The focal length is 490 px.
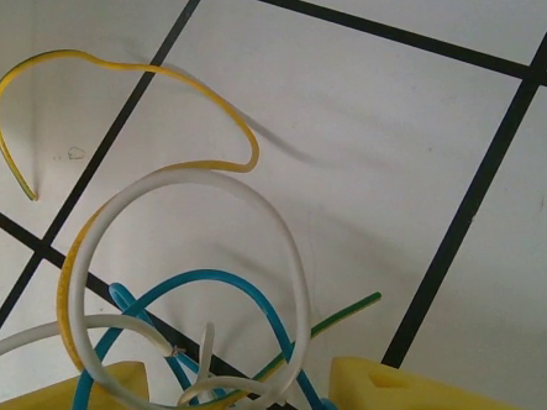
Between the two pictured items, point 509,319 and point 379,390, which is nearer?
point 379,390

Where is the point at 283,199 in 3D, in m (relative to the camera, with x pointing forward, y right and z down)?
(0.130, 0.002, -0.001)

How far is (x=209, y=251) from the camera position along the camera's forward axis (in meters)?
0.130

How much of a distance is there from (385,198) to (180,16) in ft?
0.288

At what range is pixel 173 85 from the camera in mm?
147

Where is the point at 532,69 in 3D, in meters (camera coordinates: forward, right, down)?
(0.126, 0.063, -0.033)

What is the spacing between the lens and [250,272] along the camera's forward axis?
12.6 centimetres

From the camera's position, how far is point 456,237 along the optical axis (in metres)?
0.118

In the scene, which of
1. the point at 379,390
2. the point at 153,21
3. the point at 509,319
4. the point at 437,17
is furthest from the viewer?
the point at 153,21

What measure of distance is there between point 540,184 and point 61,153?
5.23 inches

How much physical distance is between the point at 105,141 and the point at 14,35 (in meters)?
0.064

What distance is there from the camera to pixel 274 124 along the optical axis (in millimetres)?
136

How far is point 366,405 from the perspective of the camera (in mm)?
73

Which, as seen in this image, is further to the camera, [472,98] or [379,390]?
[472,98]

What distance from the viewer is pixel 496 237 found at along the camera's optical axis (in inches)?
4.58

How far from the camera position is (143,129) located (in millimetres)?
145

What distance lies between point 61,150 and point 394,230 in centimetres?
10.3
